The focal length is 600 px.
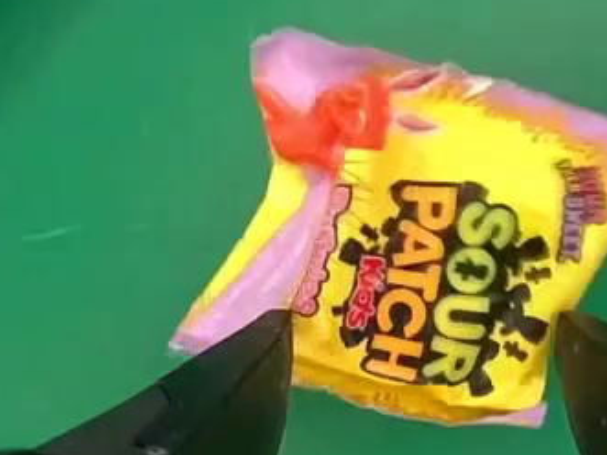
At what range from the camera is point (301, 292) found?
107mm

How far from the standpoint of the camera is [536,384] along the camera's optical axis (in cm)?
10.3

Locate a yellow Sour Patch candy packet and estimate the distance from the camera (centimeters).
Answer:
(428, 250), 10.6 centimeters

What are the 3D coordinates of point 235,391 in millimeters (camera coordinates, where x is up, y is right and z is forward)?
(-21, -9, 77)

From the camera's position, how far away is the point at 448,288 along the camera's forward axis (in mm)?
105

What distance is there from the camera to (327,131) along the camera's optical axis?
4.30 inches

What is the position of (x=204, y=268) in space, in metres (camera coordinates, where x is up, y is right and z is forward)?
(-0.009, -0.022, 0.135)

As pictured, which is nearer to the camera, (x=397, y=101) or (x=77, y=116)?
(x=397, y=101)

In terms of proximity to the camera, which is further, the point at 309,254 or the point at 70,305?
the point at 70,305

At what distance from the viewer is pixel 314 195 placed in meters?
0.112

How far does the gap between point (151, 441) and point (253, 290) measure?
53 millimetres

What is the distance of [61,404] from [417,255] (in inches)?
3.57

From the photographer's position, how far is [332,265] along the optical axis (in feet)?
0.348

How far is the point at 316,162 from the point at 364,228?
0.051ft

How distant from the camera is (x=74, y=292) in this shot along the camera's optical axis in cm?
13.9

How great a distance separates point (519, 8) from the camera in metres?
0.123
